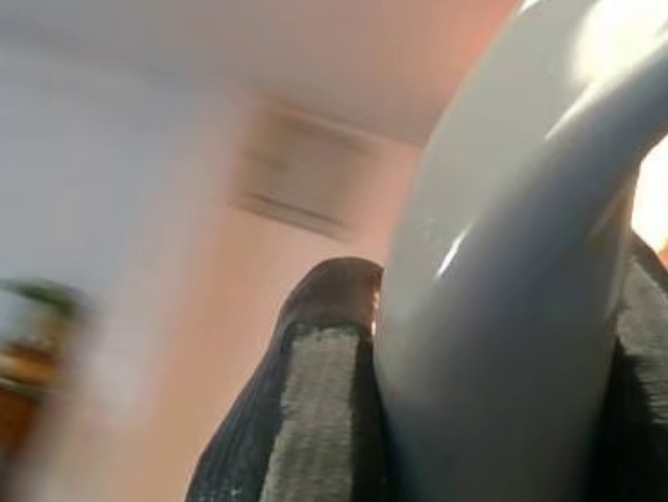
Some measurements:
**Question:** Quick one: depth of the spot at [399, 329]?
**Answer:** 0.063 m

**Question:** Camera-to-spot at [287, 403] range?
**Answer:** 0.064 m

**Question:** depth from camera for the spot at [331, 390]
**Answer:** 0.065 m

